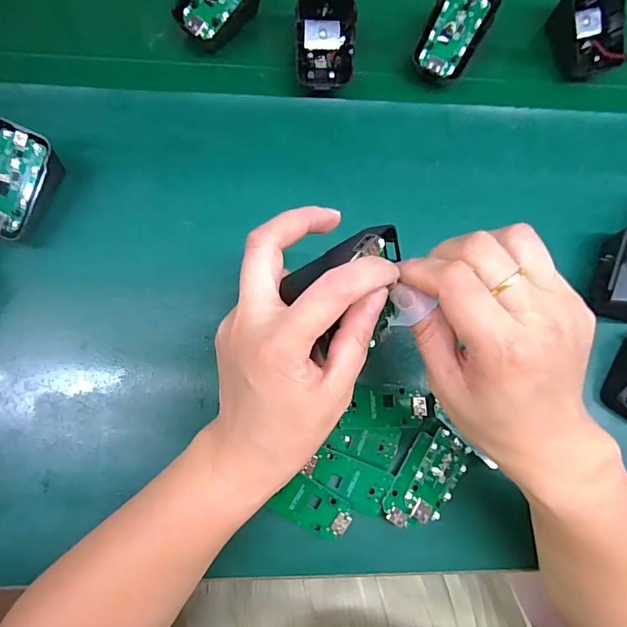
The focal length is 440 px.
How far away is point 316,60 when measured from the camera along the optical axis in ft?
1.162

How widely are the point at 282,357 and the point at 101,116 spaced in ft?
0.822

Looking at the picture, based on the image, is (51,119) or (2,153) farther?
(51,119)

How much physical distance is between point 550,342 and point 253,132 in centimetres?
25.1

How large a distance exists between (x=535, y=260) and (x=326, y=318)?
0.315 ft

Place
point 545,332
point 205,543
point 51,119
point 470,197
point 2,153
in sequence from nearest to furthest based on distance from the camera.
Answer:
point 545,332
point 205,543
point 2,153
point 51,119
point 470,197

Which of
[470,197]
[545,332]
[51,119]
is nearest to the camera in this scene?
[545,332]

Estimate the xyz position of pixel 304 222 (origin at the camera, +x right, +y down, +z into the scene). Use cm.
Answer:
(-0.5, -4.3, 21.5)

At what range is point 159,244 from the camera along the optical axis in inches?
12.14

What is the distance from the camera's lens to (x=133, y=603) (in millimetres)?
202

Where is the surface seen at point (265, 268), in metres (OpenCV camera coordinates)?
(-0.023, -0.020, 0.202)

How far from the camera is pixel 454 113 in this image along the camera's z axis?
0.367 metres

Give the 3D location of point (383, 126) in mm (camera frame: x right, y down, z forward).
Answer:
(52, -142, 352)

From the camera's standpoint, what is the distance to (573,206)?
0.367 meters

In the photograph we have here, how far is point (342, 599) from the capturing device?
29.4cm

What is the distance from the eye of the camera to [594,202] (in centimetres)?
37.2

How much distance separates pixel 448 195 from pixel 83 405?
309 mm

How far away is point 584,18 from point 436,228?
0.712 feet

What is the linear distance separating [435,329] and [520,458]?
70 millimetres

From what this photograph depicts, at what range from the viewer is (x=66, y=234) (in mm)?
297

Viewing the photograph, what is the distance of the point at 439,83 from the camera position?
0.377 metres

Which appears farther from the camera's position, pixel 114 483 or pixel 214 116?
pixel 214 116

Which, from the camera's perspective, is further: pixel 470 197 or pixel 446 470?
pixel 470 197
